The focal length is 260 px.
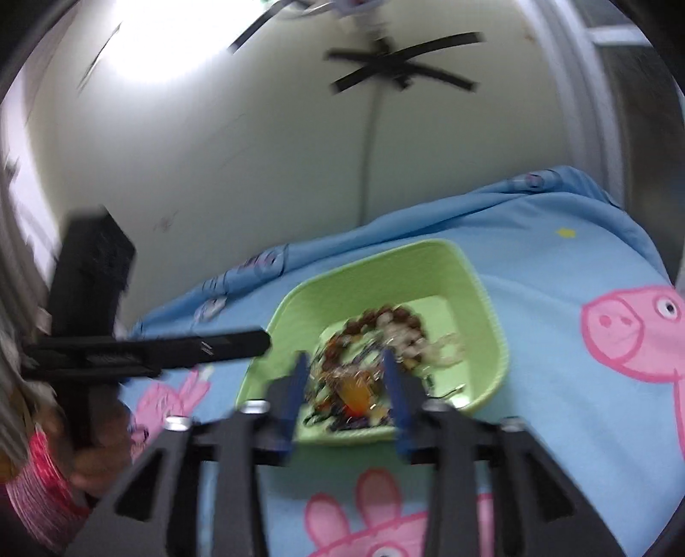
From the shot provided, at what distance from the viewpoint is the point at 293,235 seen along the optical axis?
42.9 centimetres

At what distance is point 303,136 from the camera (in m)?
0.331

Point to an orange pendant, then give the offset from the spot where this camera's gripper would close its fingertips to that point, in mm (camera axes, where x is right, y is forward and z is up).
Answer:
(357, 396), offset (7, 30, -30)

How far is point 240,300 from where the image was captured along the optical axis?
454 mm

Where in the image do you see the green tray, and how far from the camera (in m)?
[466,314], 0.172 m

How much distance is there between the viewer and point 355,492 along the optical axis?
127 millimetres

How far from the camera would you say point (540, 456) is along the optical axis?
0.046 meters

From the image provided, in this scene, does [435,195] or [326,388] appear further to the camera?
[435,195]

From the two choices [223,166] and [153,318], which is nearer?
[223,166]

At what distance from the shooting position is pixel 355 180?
1.186 feet

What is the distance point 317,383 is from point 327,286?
10.0cm

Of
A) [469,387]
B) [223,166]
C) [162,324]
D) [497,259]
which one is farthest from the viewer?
[162,324]

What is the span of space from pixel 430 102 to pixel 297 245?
298mm

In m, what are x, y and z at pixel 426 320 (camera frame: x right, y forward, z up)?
(0.071, 0.220, -0.024)

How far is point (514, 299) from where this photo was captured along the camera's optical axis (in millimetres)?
188

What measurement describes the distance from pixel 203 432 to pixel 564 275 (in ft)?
0.902

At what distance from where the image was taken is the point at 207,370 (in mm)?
315

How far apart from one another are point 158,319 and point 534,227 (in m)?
0.831

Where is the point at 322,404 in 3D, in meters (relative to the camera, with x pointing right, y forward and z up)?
(-0.016, 0.184, -0.083)
